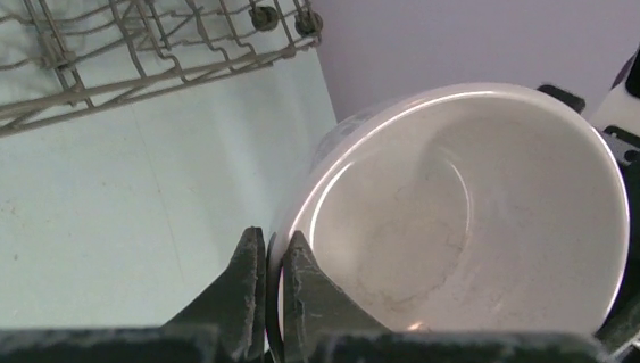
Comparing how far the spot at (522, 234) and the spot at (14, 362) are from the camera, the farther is the spot at (522, 234).
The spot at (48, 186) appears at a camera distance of 31 cm.
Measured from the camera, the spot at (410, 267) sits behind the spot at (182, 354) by 15 cm.
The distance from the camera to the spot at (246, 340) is 7 cm.
